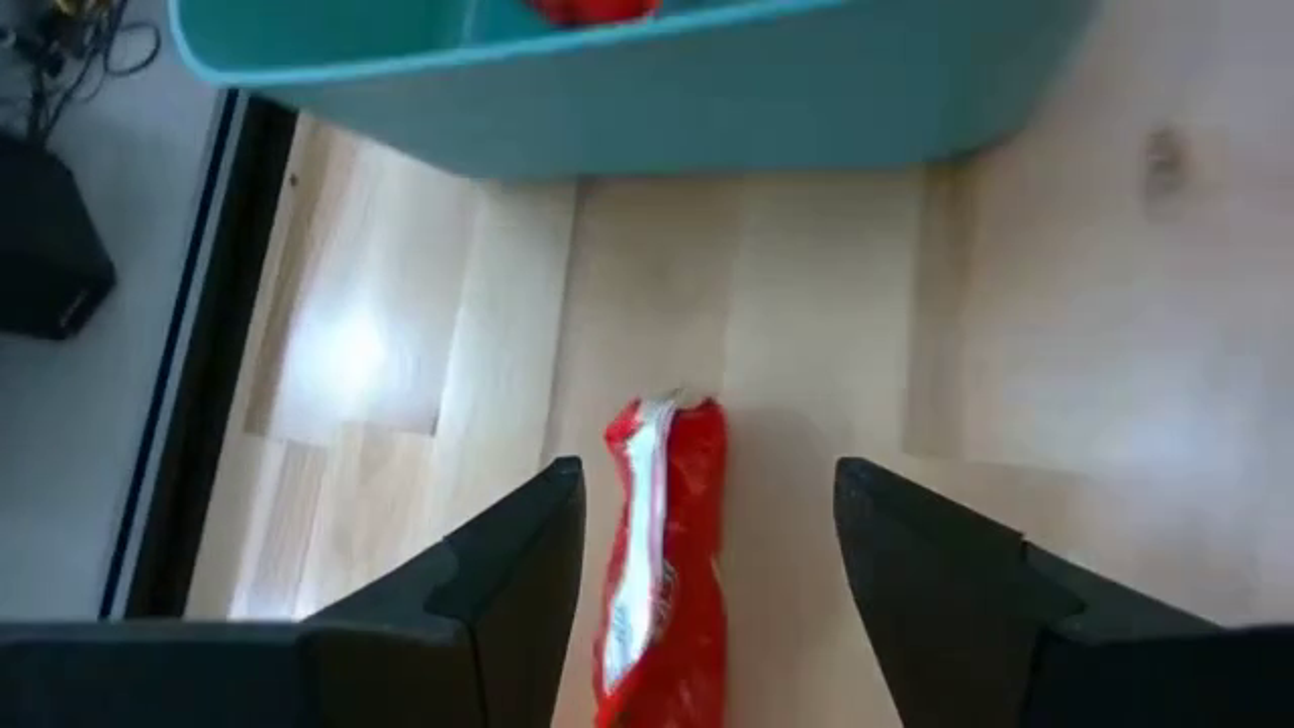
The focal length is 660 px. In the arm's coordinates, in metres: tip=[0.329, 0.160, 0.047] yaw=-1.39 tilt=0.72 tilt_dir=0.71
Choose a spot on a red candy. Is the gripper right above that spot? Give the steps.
Red candy: at (658, 557)
Spot straight below the gripper: (784, 500)
Offset right in the picture ~ -0.022 m
Offset up in the picture ~ -0.012 m
Picture right, in the arm's axes = (cos(yaw), sin(yaw)) = (cos(-1.39), sin(-1.39)) = (0.180, -0.984)
Picture up, in the arm's axes = (-sin(yaw), cos(yaw)) = (0.984, 0.180)
Move = offset right * picture right + offset up * picture up = -0.022 * (0.180, -0.984) + (-0.012) * (0.984, 0.180) = (-0.016, 0.019) m
Goal = tip + move = (0.329, 0.160) + (-0.016, 0.019) = (0.313, 0.179) m
Distance to move = sqrt((-0.016)**2 + 0.019**2) = 0.025 m
Lined up (within 0.02 m)? 0.025 >= 0.02, so no
